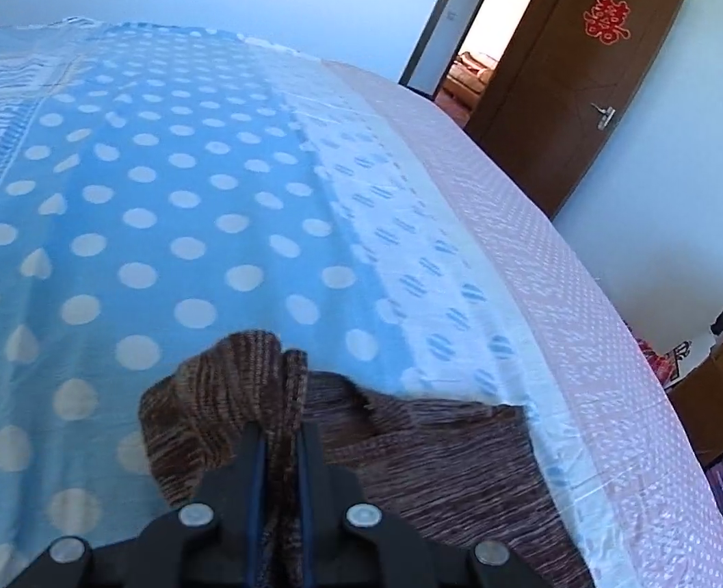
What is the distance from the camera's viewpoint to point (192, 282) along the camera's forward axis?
31.4 centimetres

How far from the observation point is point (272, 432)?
0.347 feet

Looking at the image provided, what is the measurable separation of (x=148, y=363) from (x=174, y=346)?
0.078 feet

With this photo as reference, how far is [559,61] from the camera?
6.840 feet

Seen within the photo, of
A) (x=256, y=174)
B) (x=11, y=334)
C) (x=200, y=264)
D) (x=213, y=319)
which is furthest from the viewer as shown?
(x=256, y=174)

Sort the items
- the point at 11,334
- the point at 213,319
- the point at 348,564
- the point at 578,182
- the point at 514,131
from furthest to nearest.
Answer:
the point at 514,131 > the point at 578,182 > the point at 213,319 > the point at 11,334 > the point at 348,564

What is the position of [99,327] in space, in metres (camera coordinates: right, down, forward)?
(-0.180, 0.021, 0.248)

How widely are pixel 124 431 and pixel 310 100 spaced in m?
0.691

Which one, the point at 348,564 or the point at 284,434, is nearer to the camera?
the point at 348,564

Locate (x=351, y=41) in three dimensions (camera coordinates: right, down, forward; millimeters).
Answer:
(11, -1300, 1882)

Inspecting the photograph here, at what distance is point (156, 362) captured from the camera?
25.3 centimetres

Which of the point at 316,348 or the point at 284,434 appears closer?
the point at 284,434

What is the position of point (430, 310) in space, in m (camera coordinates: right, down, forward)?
(0.069, 0.016, 0.415)

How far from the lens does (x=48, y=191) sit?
0.996 feet

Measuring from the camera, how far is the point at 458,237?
56.7cm

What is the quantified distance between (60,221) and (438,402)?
0.354 metres

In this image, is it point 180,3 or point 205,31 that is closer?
point 205,31

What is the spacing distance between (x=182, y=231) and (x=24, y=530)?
280 millimetres

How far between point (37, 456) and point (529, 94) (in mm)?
2851

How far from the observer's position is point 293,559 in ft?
0.295

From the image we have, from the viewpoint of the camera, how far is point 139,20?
4.501 ft

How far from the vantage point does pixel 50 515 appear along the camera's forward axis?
0.509 feet

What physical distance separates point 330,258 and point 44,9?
1.898 metres
